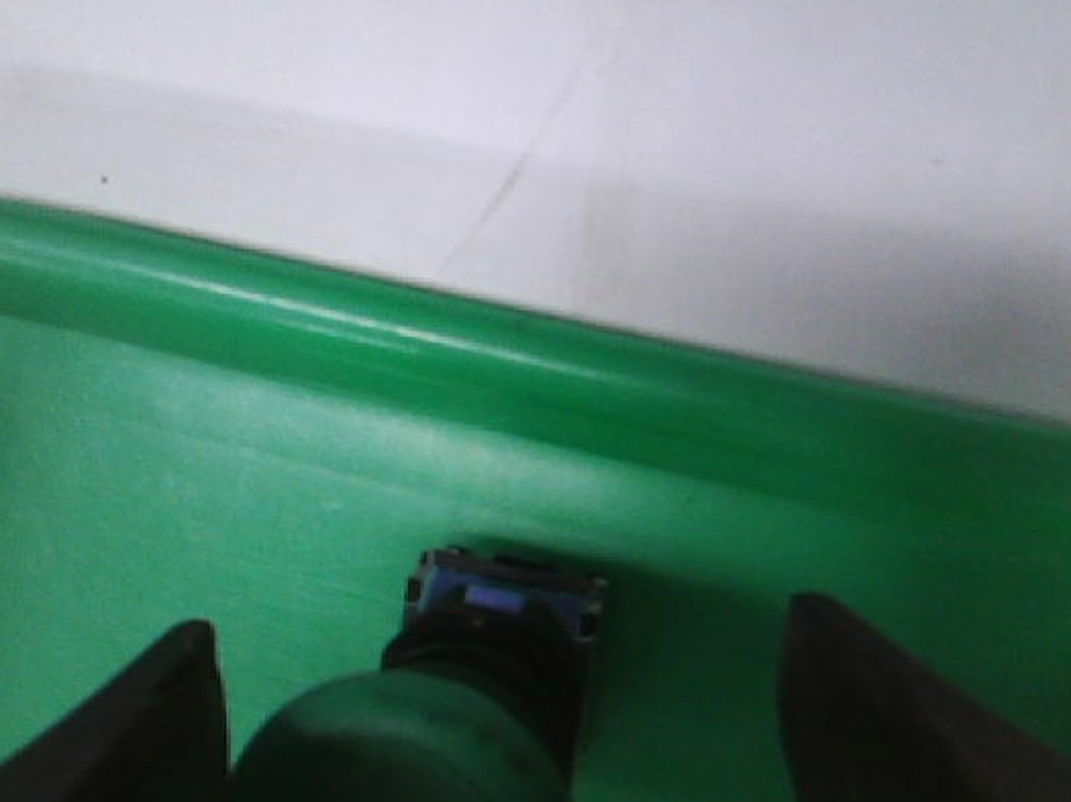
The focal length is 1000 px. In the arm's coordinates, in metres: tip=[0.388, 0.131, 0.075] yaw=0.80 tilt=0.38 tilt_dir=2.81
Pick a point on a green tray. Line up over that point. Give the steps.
Green tray: at (178, 425)
Going straight down, the gripper lands at: (517, 686)
Offset right in the image ≈ -0.072 m
Offset up in the image ≈ 0.031 m
Image right, in the arm's axes = (cos(yaw), sin(yaw)) = (cos(0.80), sin(0.80)) = (0.697, 0.717)
Image up, in the arm's axes = (-sin(yaw), cos(yaw)) = (-0.717, 0.697)
Move = offset right × image right + offset up × image up = -0.072 × (0.697, 0.717) + 0.031 × (-0.717, 0.697) = (-0.072, -0.030) m
New position = tip + move = (0.388, 0.131) + (-0.072, -0.030) = (0.316, 0.101) m
Distance to move = √((-0.072)² + (-0.030)²) = 0.078 m
Lined up already (within 0.02 m)? 0.078 ≥ 0.02, so no
